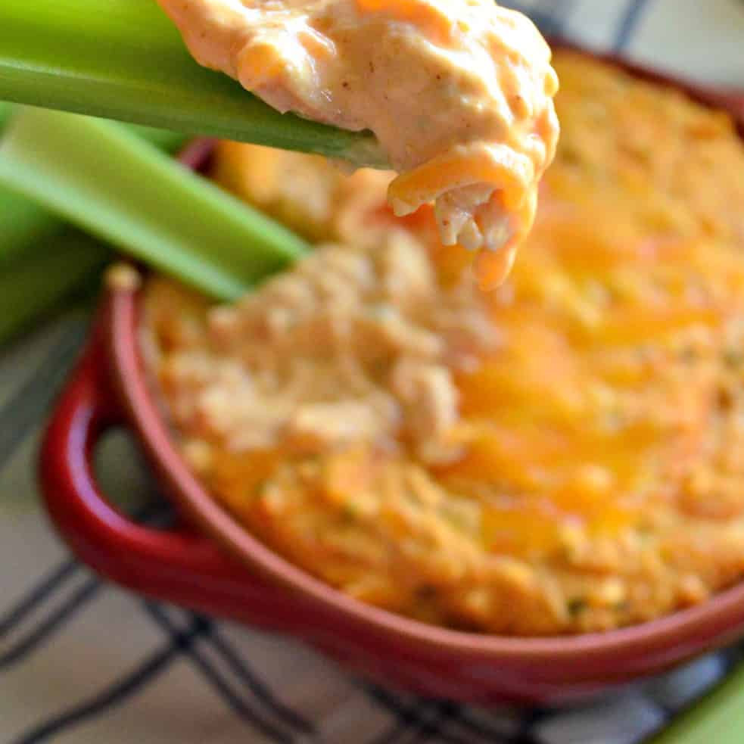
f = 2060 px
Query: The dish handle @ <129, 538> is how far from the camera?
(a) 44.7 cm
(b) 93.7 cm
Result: a
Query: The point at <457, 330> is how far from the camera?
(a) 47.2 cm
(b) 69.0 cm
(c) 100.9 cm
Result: a
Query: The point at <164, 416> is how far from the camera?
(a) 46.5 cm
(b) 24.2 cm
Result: a
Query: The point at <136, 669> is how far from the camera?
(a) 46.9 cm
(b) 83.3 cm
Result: a
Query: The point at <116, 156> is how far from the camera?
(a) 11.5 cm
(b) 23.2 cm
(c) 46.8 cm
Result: c
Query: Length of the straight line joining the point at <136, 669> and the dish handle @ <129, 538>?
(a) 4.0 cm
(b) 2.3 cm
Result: a
